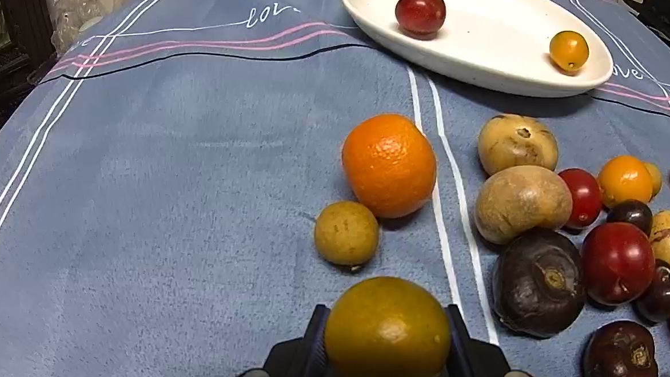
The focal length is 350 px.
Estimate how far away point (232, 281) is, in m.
0.139
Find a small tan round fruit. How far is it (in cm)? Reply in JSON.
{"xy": [510, 140], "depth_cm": 16.6}
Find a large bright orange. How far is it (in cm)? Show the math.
Pixel: (386, 155)
Edge pixels: (365, 121), (414, 210)
Size in pixels = √((414 − 365)² + (210 − 121)²) = 102 px
Real size ≈ 4.3 cm
Depth = focal length × real size ÷ size in pixels = 350 × 4.3 ÷ 102 = 14.8 cm
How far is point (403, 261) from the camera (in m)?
0.152
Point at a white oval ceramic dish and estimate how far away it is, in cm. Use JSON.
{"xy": [497, 32], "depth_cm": 29.4}
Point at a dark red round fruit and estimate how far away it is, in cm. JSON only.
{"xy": [618, 259], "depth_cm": 12.7}
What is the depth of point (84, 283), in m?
0.126
